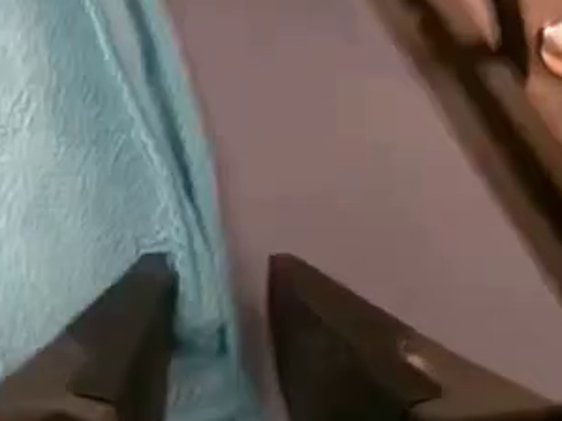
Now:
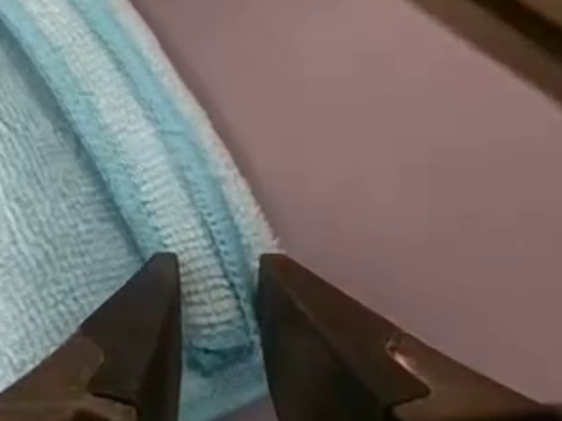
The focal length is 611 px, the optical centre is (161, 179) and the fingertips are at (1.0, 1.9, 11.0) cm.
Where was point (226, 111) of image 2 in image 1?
[226, 142]
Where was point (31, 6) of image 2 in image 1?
out of view
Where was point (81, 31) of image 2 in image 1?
[123, 4]
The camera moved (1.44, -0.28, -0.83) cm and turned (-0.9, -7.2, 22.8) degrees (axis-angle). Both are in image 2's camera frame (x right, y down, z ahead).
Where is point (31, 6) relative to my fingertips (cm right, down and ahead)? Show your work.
Match in image 1: out of view, so can't triangulate
Depth by eye ≈ 15.5 cm
Right of the camera = (x − centre x) × depth ÷ focal length = (31 − 161) × 15.5 ÷ 611 = -3.3 cm
Down from the camera = (y − centre y) × depth ÷ focal length = (6 − 179) × 15.5 ÷ 611 = -4.4 cm
Offset = (right, down, depth) − fingertips = (-3.3, -4.4, 15.5) − (1.0, 1.9, 11.0) = (-4.3, -6.3, 4.5) cm
Would the fingertips close on that exact spot? no
